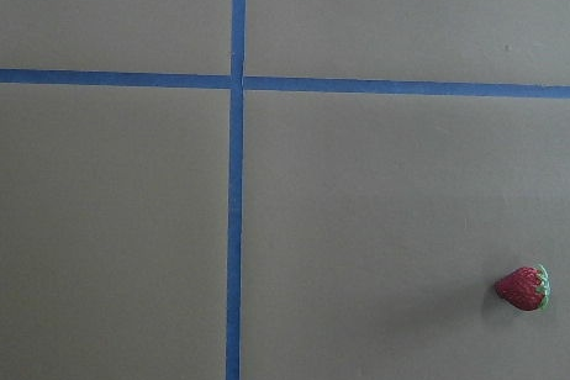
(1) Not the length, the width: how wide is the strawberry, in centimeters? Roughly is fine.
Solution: 4
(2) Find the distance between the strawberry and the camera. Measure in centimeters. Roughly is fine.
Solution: 41
